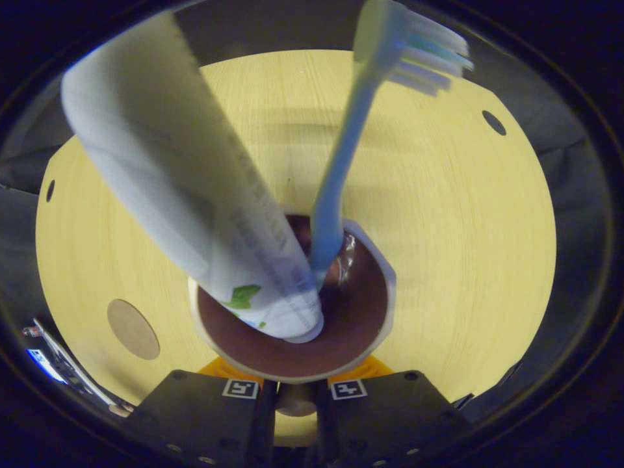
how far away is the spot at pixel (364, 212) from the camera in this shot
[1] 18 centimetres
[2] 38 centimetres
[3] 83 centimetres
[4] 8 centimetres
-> 1
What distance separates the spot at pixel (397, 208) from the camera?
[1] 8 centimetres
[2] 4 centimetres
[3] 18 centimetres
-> 3
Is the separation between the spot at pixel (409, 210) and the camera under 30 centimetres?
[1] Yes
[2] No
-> 1
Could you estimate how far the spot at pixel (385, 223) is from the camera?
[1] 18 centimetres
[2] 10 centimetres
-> 1
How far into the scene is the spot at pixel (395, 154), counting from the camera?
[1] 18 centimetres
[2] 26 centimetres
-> 1
